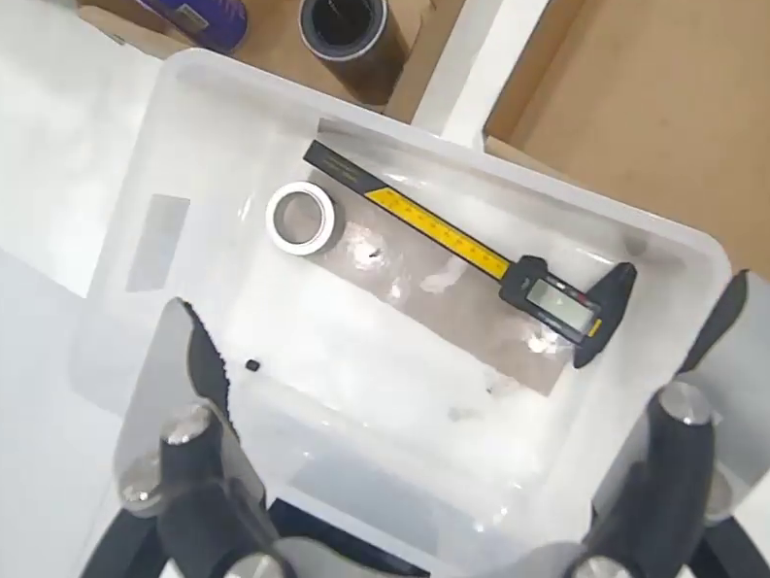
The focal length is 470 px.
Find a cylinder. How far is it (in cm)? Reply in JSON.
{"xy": [350, 29], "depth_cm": 26.7}
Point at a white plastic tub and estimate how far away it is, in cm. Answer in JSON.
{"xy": [346, 421], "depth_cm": 32.8}
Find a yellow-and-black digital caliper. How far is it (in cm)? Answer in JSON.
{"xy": [587, 318], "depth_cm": 28.8}
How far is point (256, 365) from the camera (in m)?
0.33
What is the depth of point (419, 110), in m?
0.31
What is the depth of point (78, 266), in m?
0.35
